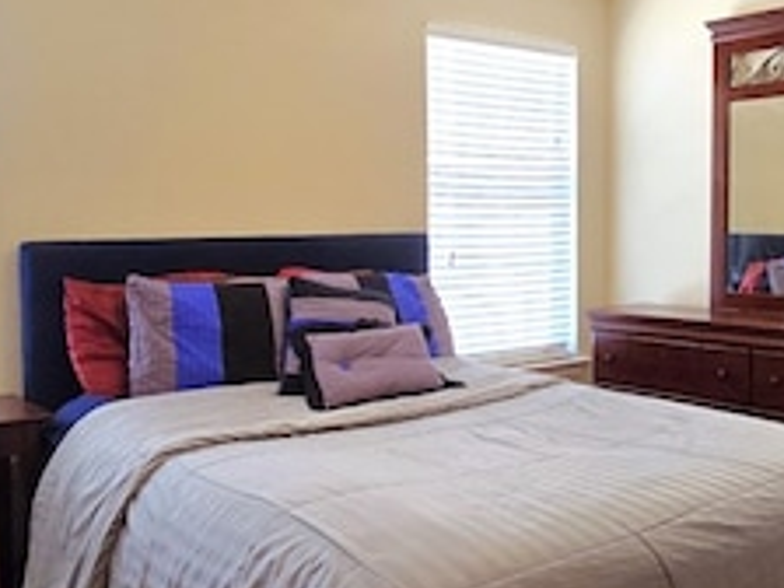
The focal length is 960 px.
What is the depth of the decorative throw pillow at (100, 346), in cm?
302.3
